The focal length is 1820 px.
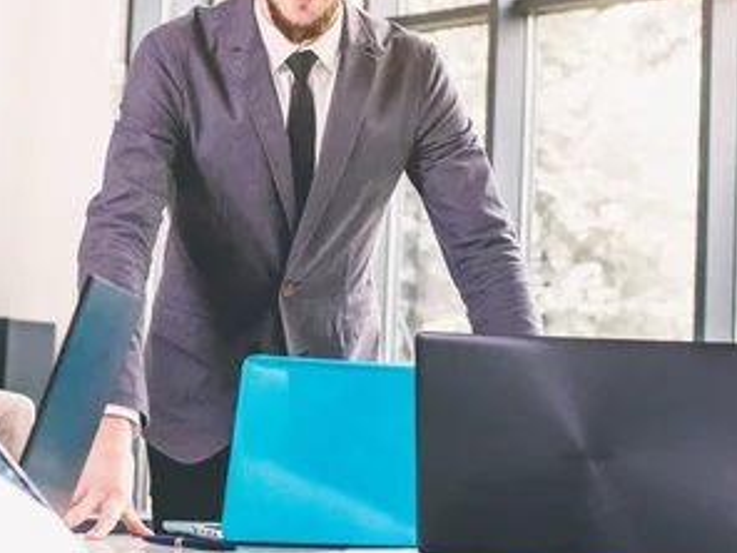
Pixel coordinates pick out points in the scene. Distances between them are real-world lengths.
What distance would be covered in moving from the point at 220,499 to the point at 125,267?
356mm

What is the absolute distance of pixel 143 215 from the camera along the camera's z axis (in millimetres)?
2100

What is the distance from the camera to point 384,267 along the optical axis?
623 cm

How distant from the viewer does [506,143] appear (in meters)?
5.78

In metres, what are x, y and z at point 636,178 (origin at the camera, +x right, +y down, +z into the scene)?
(0.80, -0.29, 5.46)

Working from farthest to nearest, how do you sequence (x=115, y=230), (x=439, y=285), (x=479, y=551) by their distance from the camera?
(x=439, y=285)
(x=115, y=230)
(x=479, y=551)

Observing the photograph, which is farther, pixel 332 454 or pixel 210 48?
pixel 210 48

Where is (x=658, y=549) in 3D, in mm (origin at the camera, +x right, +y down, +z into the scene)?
(265, 250, 1698)

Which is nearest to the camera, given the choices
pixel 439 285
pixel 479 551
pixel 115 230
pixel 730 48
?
pixel 479 551

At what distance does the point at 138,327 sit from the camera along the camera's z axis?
1862mm

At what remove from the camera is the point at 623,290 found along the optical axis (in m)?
5.46

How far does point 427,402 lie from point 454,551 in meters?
0.14

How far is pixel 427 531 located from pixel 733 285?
3.57m

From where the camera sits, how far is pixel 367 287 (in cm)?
237

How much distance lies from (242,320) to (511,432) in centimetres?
67

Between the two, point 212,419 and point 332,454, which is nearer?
point 332,454

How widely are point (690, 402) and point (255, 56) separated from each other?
0.82 meters

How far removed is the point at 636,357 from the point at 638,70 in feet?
12.7

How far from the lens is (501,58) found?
5.78 m

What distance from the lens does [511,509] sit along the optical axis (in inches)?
66.5

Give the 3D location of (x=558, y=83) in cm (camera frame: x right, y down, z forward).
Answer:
(60, -60, 571)

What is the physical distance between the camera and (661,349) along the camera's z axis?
5.61 feet
